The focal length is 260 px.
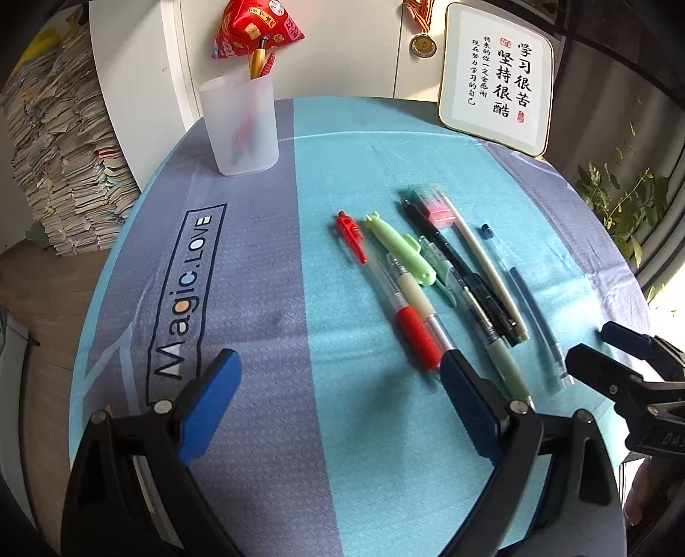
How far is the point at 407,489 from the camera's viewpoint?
0.094 metres

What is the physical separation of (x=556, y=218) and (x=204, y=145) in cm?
43.5

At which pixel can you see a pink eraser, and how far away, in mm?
[433, 203], 193 mm

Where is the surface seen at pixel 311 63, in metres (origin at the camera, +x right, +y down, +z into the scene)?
(-0.079, -0.515, 0.466)

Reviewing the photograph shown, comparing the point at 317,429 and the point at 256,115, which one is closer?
the point at 317,429

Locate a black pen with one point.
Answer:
(463, 274)

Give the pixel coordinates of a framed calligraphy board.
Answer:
[496, 77]

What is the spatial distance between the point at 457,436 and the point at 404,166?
236 mm

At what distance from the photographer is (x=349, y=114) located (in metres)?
0.324

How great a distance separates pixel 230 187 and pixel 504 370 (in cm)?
25.7

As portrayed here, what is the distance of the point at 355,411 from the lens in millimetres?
117

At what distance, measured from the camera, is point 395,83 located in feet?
1.723

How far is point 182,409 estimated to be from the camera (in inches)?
2.60

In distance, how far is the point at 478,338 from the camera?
0.140 m

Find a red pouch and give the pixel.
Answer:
[256, 25]

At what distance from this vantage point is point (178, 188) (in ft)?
0.715

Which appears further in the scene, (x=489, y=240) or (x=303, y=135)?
(x=303, y=135)

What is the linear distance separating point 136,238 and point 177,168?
0.113m

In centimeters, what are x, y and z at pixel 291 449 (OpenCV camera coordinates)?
(-2.5, 8.1, 10.5)

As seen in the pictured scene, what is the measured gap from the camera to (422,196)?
7.84 inches

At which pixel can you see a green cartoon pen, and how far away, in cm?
(405,248), 16.3 cm

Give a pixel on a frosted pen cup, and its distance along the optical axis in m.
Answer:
(241, 124), 0.188 m

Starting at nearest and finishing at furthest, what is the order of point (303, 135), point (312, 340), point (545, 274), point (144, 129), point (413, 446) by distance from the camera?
point (413, 446) → point (312, 340) → point (545, 274) → point (303, 135) → point (144, 129)
